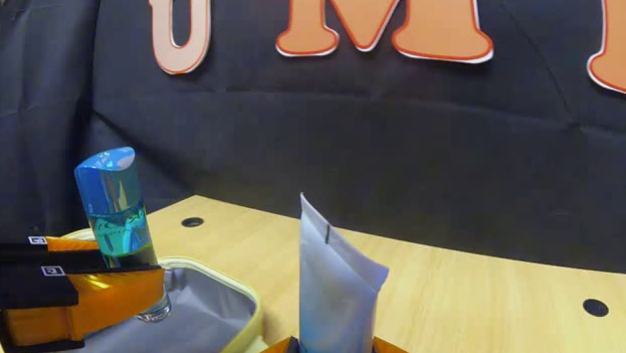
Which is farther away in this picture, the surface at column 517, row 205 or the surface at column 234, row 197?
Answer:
the surface at column 234, row 197
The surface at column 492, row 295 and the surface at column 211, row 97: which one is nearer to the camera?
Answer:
the surface at column 492, row 295
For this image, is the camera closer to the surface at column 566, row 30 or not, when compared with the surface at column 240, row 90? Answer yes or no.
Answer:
yes
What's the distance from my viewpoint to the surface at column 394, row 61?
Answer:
0.484 meters
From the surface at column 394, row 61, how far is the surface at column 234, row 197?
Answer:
0.522 meters
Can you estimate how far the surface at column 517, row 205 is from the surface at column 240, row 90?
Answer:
0.590 meters
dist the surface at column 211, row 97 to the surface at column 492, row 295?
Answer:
0.718 meters
